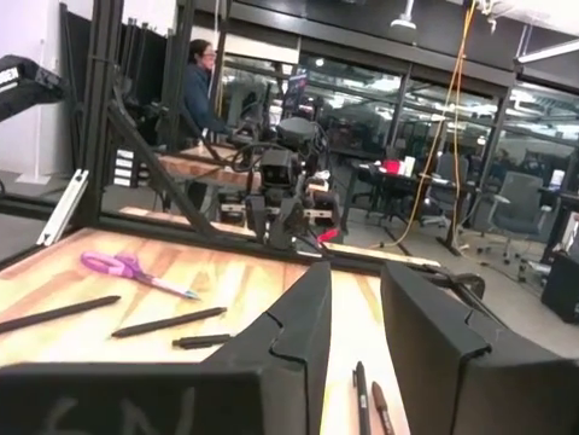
Question: In the camera on the hand, the black pen located at [360, 380] is how much up or down from the gripper center line, in meters? Positive means up.
Answer: -0.268

Question: Compute the distance along the gripper's forward axis from the finger tips to the black pen located at [360, 380]. In meters, please.
Answer: 0.247

